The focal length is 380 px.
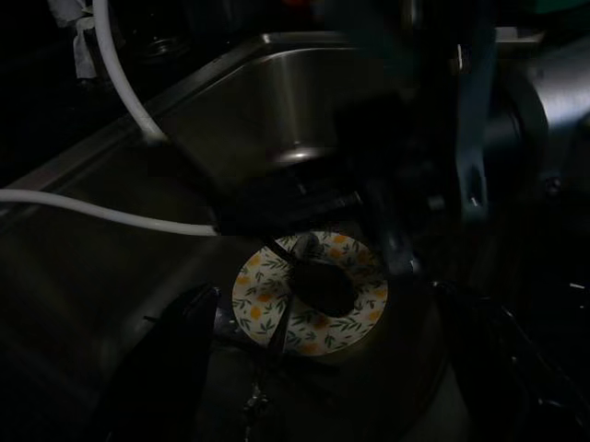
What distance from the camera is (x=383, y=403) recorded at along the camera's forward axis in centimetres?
30.7

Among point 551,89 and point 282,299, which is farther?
point 282,299

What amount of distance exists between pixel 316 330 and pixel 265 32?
381mm

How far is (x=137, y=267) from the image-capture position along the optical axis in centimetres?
41.0

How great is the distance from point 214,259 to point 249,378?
0.154m

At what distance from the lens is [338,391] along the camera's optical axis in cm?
32.2

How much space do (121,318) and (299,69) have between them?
1.231 ft

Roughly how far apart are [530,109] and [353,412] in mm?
262

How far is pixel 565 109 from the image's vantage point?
13.7 centimetres

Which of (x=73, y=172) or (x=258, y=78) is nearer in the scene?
(x=73, y=172)

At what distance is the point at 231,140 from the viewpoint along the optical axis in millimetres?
490

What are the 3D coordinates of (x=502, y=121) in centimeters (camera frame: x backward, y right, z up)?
(-14.2, 7.8, 3.9)

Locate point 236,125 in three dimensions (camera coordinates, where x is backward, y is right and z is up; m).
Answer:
(-0.489, -0.078, 0.125)

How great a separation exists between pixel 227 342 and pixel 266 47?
1.220ft

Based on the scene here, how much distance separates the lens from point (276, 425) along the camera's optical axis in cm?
30.8

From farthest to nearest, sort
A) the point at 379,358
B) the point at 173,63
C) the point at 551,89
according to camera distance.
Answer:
the point at 173,63
the point at 379,358
the point at 551,89

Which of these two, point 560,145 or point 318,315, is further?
point 318,315

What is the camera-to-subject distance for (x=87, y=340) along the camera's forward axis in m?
0.370

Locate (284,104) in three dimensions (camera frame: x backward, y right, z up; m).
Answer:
(-0.530, -0.017, 0.166)

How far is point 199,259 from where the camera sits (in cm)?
45.1

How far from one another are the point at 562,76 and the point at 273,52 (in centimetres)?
41.7

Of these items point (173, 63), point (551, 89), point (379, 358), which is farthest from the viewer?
point (173, 63)

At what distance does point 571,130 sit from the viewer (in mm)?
140
